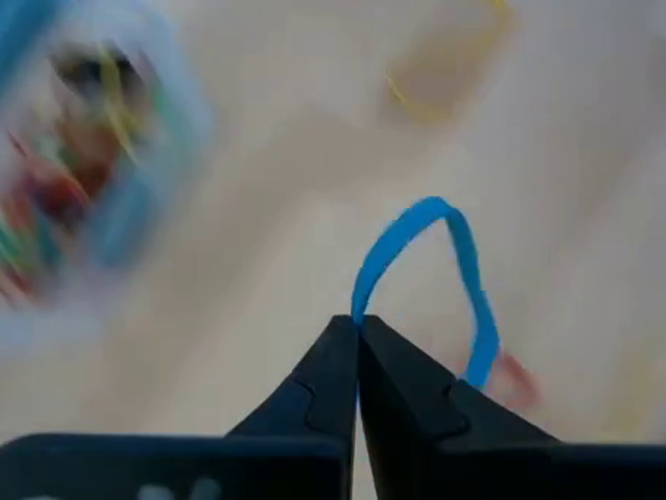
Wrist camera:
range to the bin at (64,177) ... 28 cm
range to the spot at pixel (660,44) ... 27 cm
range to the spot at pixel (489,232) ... 27 cm
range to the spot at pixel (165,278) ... 29 cm
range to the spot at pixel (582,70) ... 27 cm
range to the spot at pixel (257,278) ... 28 cm
